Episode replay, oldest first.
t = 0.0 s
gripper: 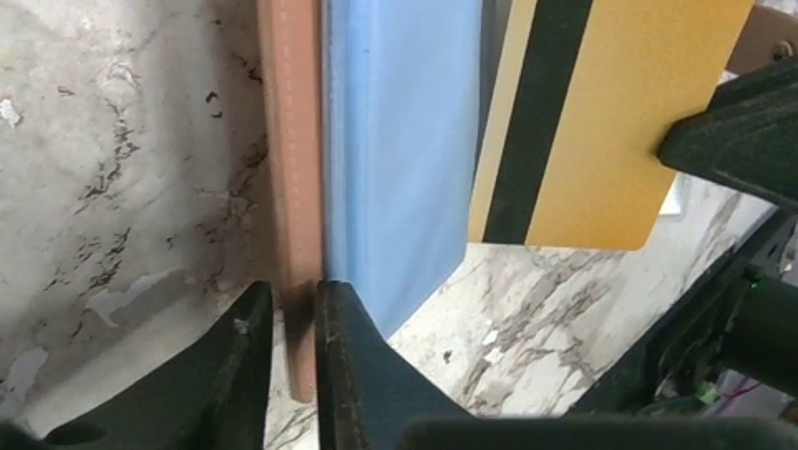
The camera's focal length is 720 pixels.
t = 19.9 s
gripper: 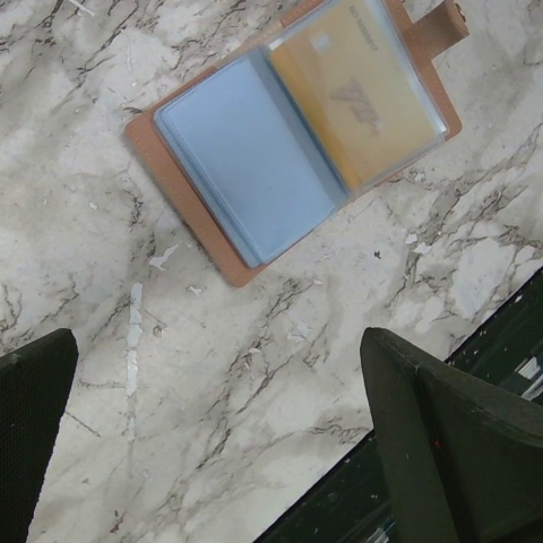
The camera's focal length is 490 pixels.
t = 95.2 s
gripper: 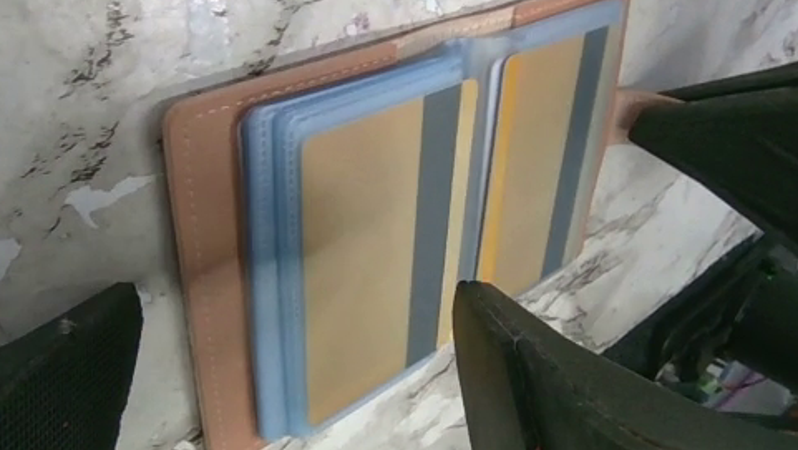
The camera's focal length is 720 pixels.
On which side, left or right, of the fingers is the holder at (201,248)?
left
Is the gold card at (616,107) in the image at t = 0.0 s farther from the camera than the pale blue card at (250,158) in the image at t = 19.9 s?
nope
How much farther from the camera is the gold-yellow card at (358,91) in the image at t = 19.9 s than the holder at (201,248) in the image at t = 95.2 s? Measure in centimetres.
10.5 cm
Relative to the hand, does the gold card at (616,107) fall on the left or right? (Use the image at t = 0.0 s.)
right
